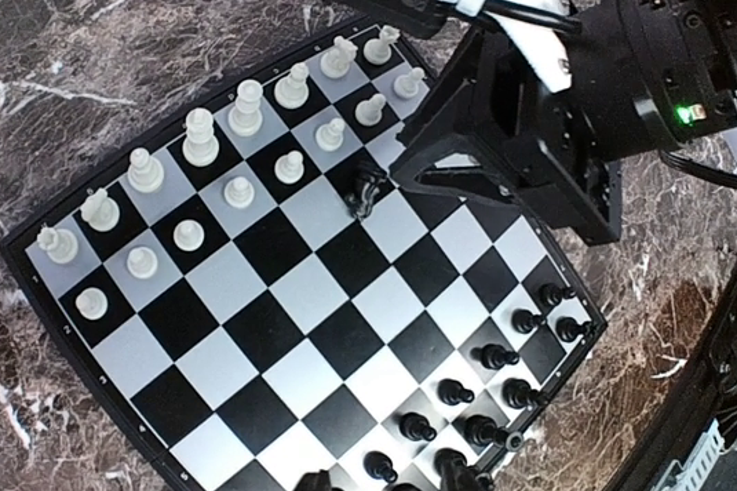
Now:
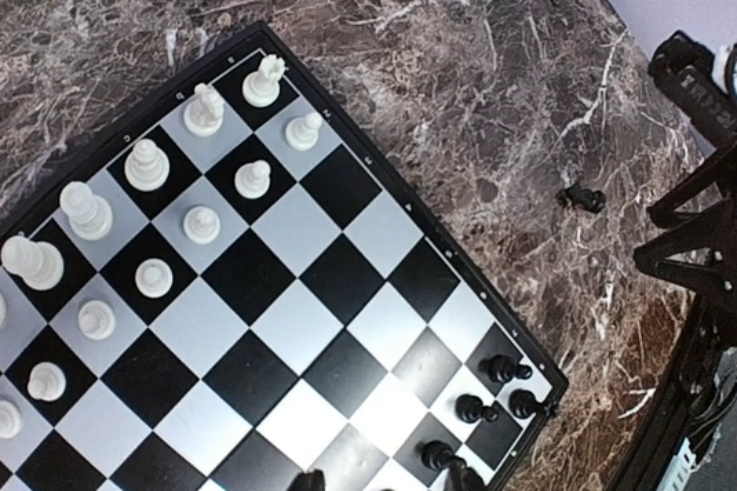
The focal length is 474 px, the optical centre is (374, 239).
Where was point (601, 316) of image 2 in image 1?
[637, 280]
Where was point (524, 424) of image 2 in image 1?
[568, 348]
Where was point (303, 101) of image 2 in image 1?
[408, 65]
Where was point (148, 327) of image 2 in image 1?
[278, 206]
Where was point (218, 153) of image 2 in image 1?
[344, 91]
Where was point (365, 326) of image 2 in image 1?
[445, 234]
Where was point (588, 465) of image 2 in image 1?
[623, 414]
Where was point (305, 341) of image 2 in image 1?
[398, 235]
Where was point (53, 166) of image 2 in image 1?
[209, 87]
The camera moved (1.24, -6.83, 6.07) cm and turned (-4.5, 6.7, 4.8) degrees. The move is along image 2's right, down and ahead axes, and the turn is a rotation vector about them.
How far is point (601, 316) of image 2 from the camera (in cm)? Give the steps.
Same point in image 1: (637, 280)
Lens distortion: too large to triangulate
Estimated depth ≈ 32.1 cm
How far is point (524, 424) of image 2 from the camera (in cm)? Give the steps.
Same point in image 1: (568, 348)
Lens distortion: too large to triangulate
Estimated depth ≈ 25.7 cm
